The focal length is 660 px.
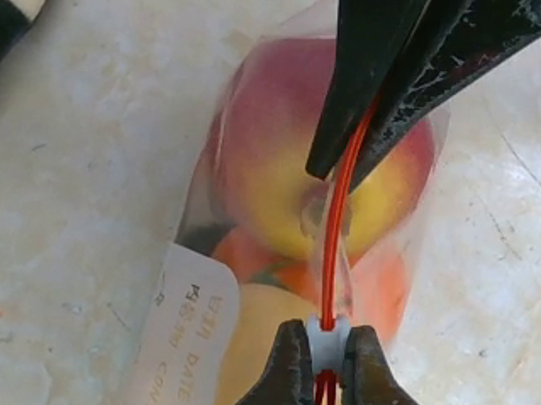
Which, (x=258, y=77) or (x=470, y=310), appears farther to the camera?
(x=470, y=310)

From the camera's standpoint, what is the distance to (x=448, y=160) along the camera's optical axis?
15.00 inches

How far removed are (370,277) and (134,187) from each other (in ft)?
0.69

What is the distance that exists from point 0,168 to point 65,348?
10.5 centimetres

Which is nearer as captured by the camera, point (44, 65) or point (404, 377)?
point (404, 377)

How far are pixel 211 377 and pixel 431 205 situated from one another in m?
0.24

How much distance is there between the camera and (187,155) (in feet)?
1.25

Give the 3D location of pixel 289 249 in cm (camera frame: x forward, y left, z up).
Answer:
(19.4, -0.6, -1.4)

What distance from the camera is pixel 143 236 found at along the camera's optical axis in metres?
0.38

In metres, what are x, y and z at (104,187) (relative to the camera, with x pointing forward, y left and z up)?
(0.379, 0.091, 0.008)

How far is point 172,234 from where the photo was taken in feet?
1.23

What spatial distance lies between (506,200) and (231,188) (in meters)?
0.23

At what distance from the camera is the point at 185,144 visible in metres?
0.38

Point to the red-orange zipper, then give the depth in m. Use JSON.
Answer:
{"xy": [341, 190], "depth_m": 0.150}

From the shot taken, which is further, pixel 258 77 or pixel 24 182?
pixel 24 182

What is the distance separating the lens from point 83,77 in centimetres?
38.8

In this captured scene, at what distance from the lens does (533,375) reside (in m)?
0.36

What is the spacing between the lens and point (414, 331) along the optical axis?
1.206ft
